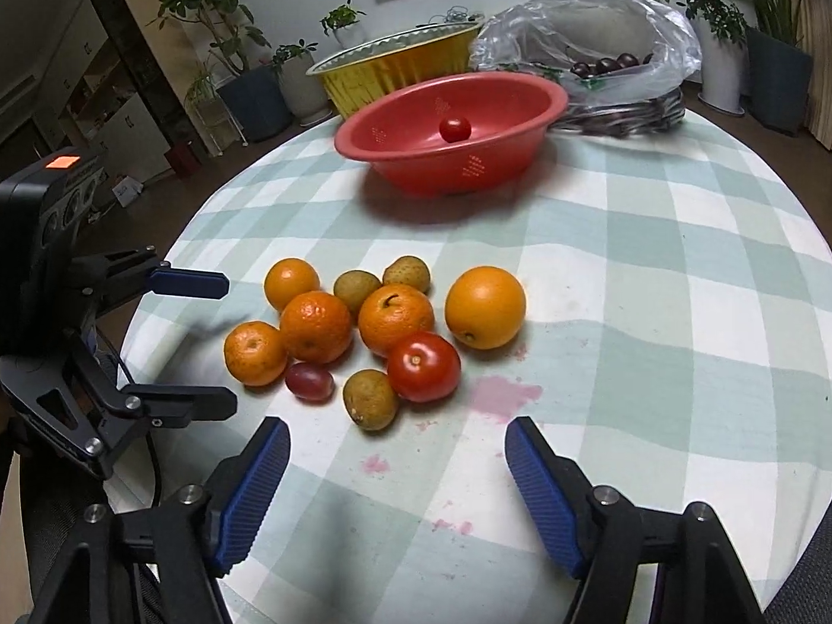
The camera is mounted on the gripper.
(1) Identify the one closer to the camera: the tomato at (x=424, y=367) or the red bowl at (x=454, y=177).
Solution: tomato
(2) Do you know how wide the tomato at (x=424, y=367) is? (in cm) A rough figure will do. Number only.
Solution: 3
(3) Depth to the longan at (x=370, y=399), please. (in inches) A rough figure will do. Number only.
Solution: 6
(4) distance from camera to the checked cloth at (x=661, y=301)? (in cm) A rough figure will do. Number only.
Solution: 15
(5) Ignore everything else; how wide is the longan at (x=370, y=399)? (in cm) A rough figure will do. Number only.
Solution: 2
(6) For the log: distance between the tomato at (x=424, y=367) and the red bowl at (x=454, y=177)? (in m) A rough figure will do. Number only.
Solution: 0.15
